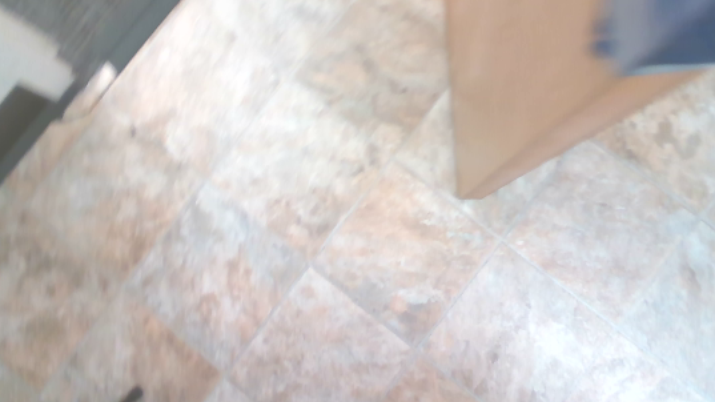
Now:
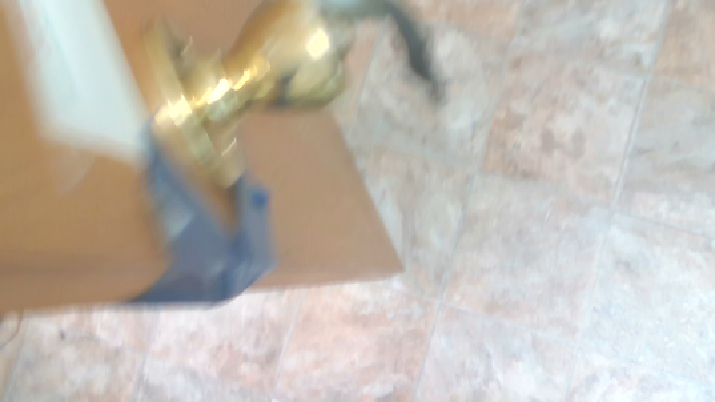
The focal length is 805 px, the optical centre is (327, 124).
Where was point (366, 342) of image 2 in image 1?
[418, 250]
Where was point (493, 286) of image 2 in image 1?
[558, 245]
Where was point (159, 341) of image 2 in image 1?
[222, 173]
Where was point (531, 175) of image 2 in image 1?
[636, 157]
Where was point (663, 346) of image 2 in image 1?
[695, 359]
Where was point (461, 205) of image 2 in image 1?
[557, 159]
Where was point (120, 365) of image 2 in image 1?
[178, 180]
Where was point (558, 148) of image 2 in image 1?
[672, 142]
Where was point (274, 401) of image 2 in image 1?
[311, 269]
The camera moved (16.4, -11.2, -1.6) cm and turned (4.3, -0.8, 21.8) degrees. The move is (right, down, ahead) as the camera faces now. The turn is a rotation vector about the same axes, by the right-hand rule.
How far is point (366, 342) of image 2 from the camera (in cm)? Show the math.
In image 1: (418, 250)
Lens distortion: small
Corrected for the turn = (418, 250) rotated by (-4.3, 0.8, -21.8) degrees = (483, 266)
Parallax in x = 483 - 366 = 117 px
Pixels from centre = 483 - 327 = 156 px
Depth = (focal length * move right - pixels from centre * move ahead) / parallax = (805 * 16.4 - 156 * (-1.6)) / 117 = (13202 - (-249.6)) / 117 = 13451.6 / 117 = 115.0 cm
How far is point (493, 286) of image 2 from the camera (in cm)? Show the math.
In image 1: (558, 245)
Lens distortion: small
Corrected for the turn = (558, 245) rotated by (-4.3, 0.8, -21.8) degrees = (613, 208)
Parallax in x = 613 - 493 = 120 px
Pixels from centre = 613 - 327 = 286 px
Depth = (focal length * move right - pixels from centre * move ahead) / parallax = (805 * 16.4 - 286 * (-1.6)) / 120 = (13202 - (-457.6)) / 120 = 13659.6 / 120 = 113.8 cm
